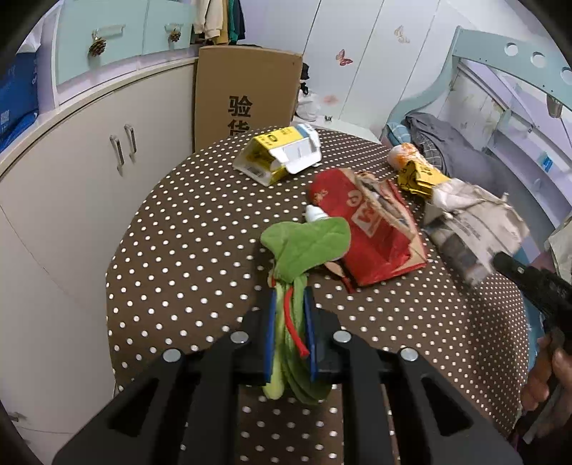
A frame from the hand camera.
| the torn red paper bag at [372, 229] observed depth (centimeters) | 16.0 |
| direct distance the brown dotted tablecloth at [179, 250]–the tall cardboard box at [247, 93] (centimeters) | 88.0 |
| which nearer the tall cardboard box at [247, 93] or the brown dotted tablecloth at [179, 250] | brown dotted tablecloth |
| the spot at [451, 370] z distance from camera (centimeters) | 12.3 |
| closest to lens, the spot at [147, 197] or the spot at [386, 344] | spot at [386, 344] |
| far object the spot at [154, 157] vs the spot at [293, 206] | spot at [154, 157] |
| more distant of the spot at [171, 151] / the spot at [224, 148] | spot at [171, 151] |
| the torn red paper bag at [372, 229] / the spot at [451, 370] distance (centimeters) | 14.7 |
